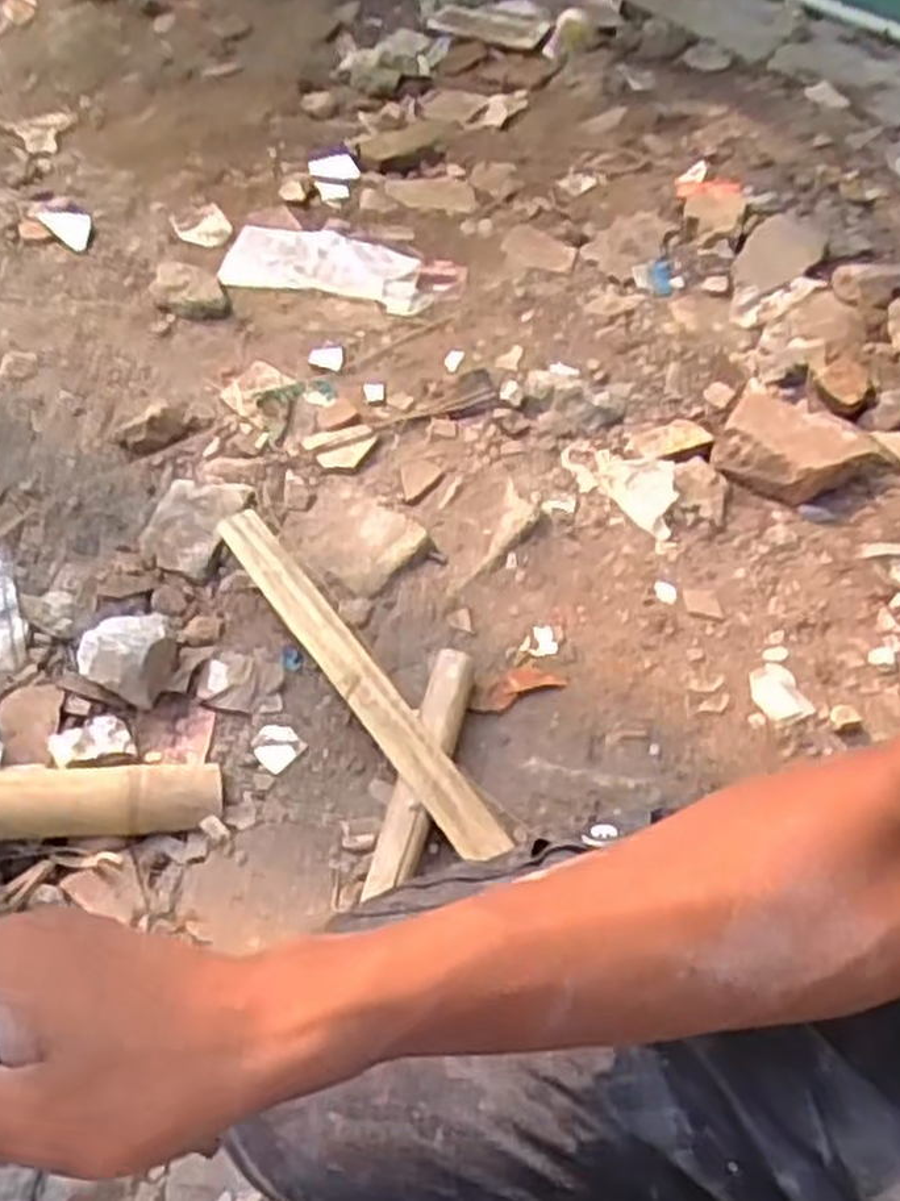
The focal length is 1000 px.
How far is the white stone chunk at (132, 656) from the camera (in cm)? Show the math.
Edges: (76, 661), (176, 661)
True size ≈ 8.4 cm
Size in pixels = 176 - 76 = 100 px
Distance = focal length × true size / size in pixels = 1000 × 8.4 / 100 = 84.0 cm
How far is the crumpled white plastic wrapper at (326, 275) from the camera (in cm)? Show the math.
Edges: (229, 248), (452, 287)
True size ≈ 28.4 cm
Size in pixels = √((452 - 229)² + (287 - 248)²) = 226 px
Distance = focal length × true size / size in pixels = 1000 × 28.4 / 226 = 125.7 cm
